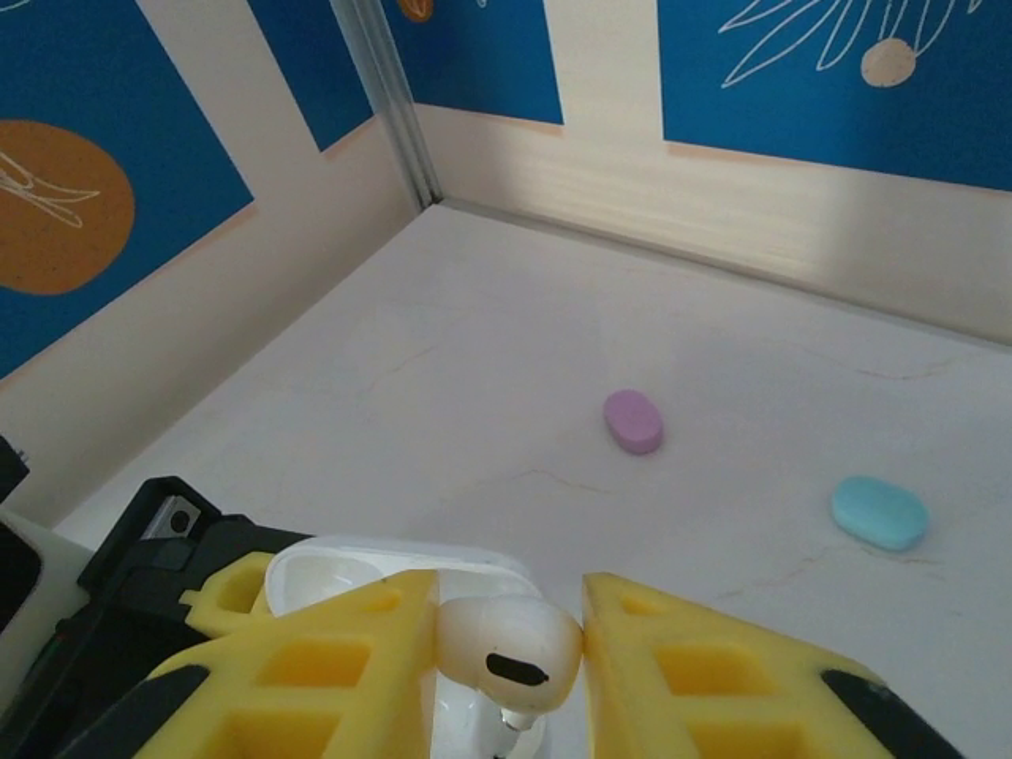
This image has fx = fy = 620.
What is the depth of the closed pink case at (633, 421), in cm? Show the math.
True span ≈ 6.2 cm
Edge pixels: (618, 390), (649, 452)
Span in the image = sqrt((649 - 618)^2 + (452 - 390)^2) = 69 px
Distance from the camera = focal length * true span / span in the image = 620 * 6.2 / 69 = 55.7 cm
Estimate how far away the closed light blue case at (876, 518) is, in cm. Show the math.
True span ≈ 4.4 cm
Edge pixels: (867, 541), (891, 484)
Span in the image = sqrt((891 - 867)^2 + (541 - 484)^2) = 62 px
Distance from the camera = focal length * true span / span in the image = 620 * 4.4 / 62 = 44.0 cm
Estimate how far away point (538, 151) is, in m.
0.749
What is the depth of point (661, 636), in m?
0.070
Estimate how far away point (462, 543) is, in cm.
51.7
